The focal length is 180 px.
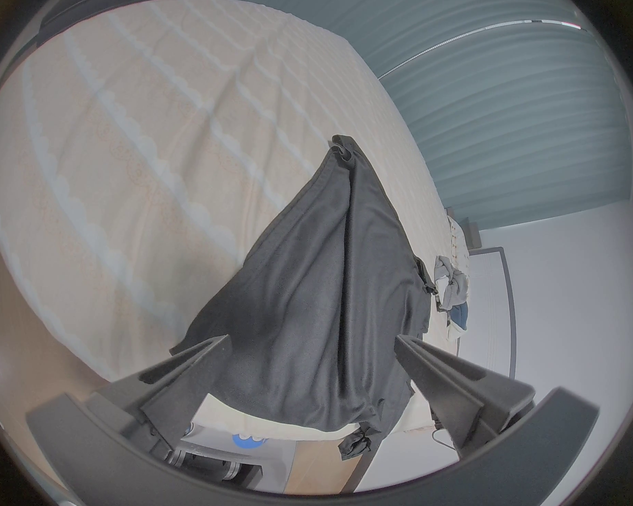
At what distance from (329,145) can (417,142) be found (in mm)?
1424

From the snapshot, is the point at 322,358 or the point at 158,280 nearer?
the point at 158,280

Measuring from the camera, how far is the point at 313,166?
0.228 metres

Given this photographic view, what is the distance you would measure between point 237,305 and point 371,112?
624 millimetres

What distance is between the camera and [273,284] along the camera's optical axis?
15.8 centimetres

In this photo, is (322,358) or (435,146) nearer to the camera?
(322,358)

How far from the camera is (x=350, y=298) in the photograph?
22.4cm

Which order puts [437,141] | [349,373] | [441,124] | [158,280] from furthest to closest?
1. [437,141]
2. [441,124]
3. [349,373]
4. [158,280]

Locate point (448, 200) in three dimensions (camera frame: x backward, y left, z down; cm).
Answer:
(-147.1, -129.5, -50.8)

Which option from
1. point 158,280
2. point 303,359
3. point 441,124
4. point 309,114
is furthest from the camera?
point 441,124

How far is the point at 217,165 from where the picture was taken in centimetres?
14.1

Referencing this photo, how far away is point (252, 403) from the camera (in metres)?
0.126

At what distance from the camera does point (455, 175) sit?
1.239 meters

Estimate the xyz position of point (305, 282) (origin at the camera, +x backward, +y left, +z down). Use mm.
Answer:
(-186, 12, 31)

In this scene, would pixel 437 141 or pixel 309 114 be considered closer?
pixel 309 114

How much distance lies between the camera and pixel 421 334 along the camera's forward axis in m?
0.431

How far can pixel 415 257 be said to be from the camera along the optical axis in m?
0.438

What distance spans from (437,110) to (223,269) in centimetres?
164.7

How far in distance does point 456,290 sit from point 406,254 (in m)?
0.409

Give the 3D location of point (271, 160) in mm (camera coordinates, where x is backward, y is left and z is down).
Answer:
(-184, 50, -105)

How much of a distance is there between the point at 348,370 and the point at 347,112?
0.490m

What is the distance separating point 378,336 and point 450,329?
79.2cm

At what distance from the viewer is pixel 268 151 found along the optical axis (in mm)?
182
